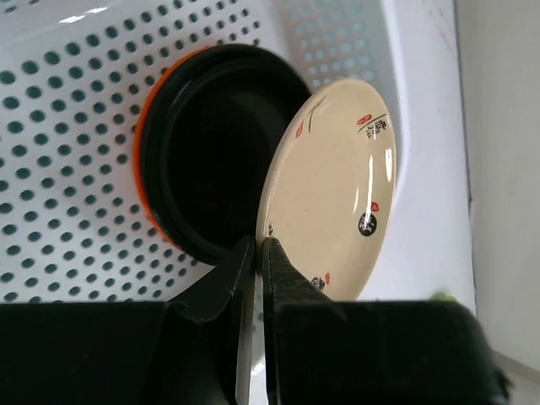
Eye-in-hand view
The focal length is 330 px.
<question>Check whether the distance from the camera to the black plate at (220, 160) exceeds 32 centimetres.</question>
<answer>no</answer>
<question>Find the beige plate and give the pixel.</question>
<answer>(337, 186)</answer>
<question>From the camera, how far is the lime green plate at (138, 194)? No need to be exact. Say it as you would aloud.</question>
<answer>lime green plate not visible</answer>
